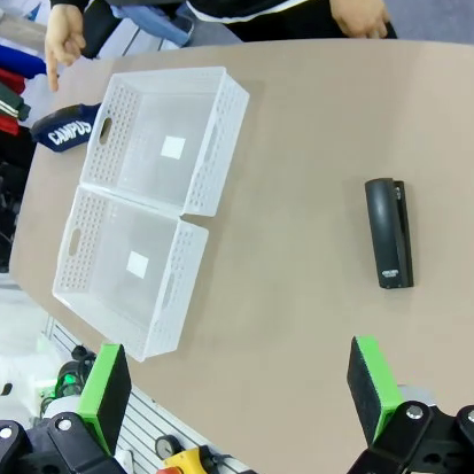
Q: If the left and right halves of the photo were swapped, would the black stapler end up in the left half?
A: yes
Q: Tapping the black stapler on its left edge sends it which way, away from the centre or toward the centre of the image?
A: away from the centre
